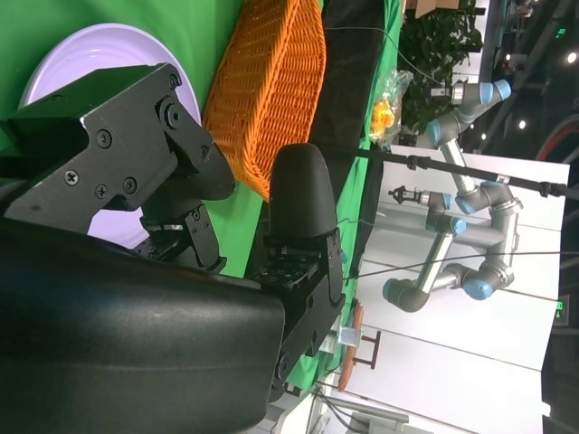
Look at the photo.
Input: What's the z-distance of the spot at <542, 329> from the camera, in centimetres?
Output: around 166.3 centimetres
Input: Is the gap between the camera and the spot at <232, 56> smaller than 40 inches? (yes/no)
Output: yes
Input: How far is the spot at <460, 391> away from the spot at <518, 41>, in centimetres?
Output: around 438.3 centimetres
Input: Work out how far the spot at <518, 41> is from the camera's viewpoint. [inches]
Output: around 167.5 inches
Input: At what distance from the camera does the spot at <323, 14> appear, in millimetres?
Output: around 1149 millimetres
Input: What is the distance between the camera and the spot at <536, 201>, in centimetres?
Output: around 182.3 centimetres
